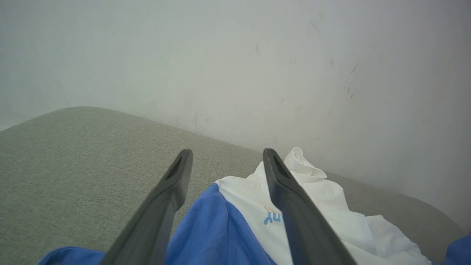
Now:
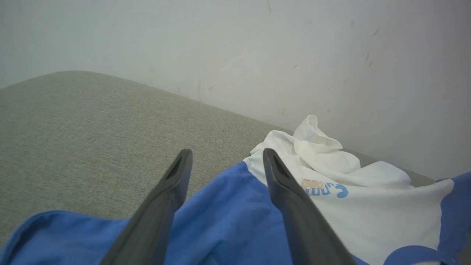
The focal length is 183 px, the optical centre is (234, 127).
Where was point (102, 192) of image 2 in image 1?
[107, 228]
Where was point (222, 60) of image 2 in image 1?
[217, 94]
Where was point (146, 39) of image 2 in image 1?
[147, 77]
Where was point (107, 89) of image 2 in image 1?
[111, 126]
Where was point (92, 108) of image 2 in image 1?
[97, 146]
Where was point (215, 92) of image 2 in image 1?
[211, 122]
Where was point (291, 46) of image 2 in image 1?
[279, 82]
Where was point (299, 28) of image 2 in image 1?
[285, 67]
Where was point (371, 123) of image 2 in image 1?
[359, 149]
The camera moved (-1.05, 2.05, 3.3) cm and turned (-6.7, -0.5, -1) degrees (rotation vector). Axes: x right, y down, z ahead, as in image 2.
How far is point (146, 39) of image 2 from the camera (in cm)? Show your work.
Match in image 1: (147, 77)
Lens distortion: small
With the camera's turn undone = (147, 77) rotated by (6.7, 0.5, 1) degrees = (147, 52)
Shift in y = 52 − 39 = 13 px
Pixels from centre = 52 − 127 = -75 px
Depth = (focal length × move down − pixels from centre × move ahead) / shift = (183 × 2.05 − (-75) × 3.3) / 13 = (375.15 − (-247.5)) / 13 = 622.65 / 13 = 47.9 cm
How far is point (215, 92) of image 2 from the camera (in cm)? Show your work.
Match in image 1: (211, 122)
Lens distortion: small
With the camera's turn undone = (211, 122) rotated by (6.7, 0.5, 1) degrees = (213, 100)
Shift in y = 100 − 92 = 8 px, too small to triangulate
Depth ≈ 53.5 cm
